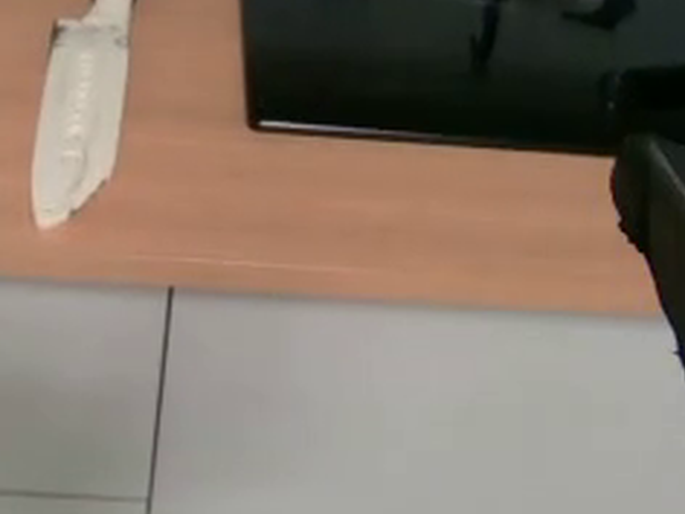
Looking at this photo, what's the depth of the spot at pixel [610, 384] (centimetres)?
Approximately 54.3 cm.
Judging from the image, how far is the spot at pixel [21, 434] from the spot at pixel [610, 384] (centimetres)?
Around 33.0 cm, point to point.
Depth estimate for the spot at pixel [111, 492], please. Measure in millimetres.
Somewhere near 613 mm.
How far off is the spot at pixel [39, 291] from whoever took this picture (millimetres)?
About 433 mm from the camera.
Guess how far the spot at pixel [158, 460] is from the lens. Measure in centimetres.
It's roughly 58.1 cm from the lens.
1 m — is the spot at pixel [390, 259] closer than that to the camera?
yes
